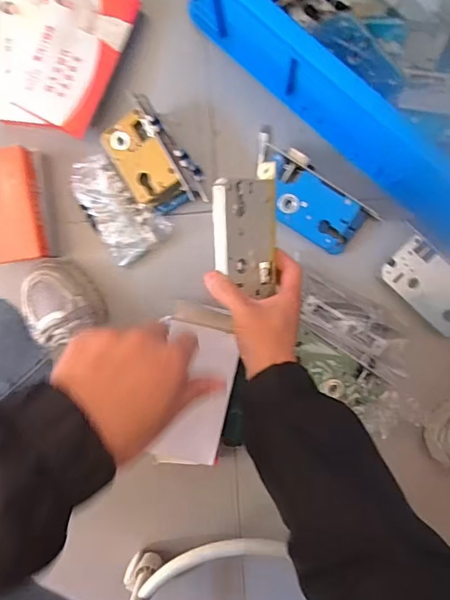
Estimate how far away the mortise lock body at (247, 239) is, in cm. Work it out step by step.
Edges: (250, 178), (250, 297)
Actual size: about 10.7 cm
Size in pixels = 297 - 178 = 119 px
Focal length: about 440 px
Distance from the camera = focal length * actual size / size in pixels = 440 * 10.7 / 119 = 39.6 cm
